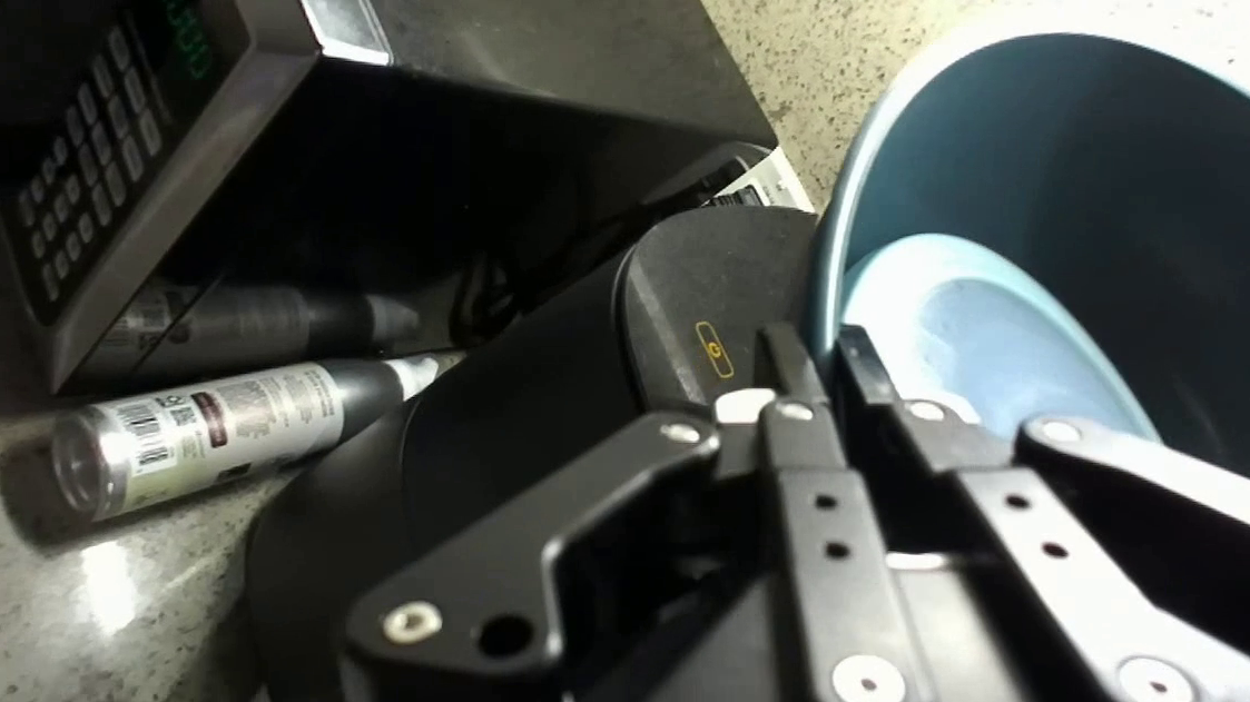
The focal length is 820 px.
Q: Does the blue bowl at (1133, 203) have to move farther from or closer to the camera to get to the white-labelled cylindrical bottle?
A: Farther.
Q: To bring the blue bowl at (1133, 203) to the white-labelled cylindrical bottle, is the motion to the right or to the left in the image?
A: Left.
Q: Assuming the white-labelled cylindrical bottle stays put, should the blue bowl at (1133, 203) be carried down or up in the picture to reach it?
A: Down.
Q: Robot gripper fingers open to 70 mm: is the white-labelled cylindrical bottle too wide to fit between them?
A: No.
